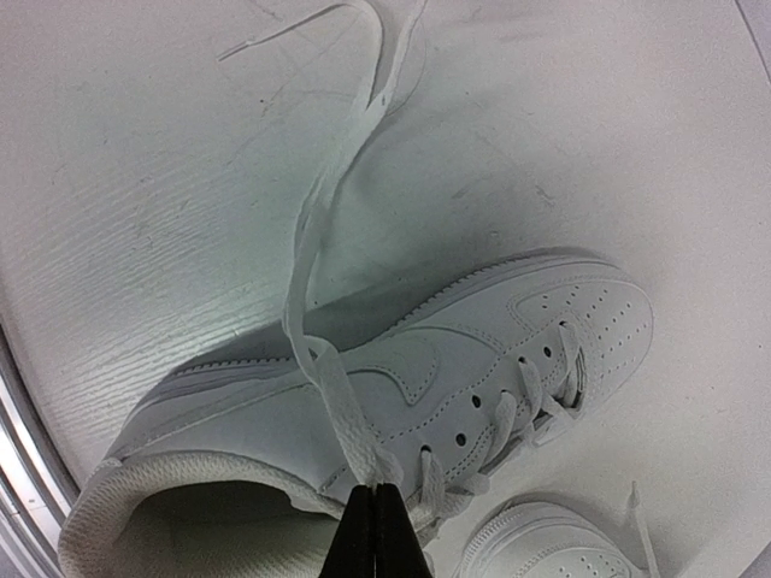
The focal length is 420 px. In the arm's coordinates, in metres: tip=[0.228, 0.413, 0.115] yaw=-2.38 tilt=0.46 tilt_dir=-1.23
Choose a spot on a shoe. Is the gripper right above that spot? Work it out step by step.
Shoe: pixel (536, 538)
Spot straight below the gripper: (378, 479)
Offset right in the image ≈ 0.108 m
Offset up in the image ≈ -0.099 m
Image right, in the arm's axes = (cos(yaw), sin(yaw)) = (cos(-2.38), sin(-2.38)) = (-0.724, -0.690)
Image up, in the arm's axes = (-sin(yaw), cos(yaw)) = (0.690, -0.724)
Move = offset right × image right + offset up × image up = 0.108 × (-0.724, -0.690) + (-0.099) × (0.690, -0.724) = (-0.147, -0.003) m
New position = tip + move = (0.228, 0.413) + (-0.147, -0.003) = (0.081, 0.410) m
Length of the move = √((-0.147)² + (-0.003)²) = 0.147 m
Lined up (within 0.02 m)? 0.147 ≥ 0.02, so no
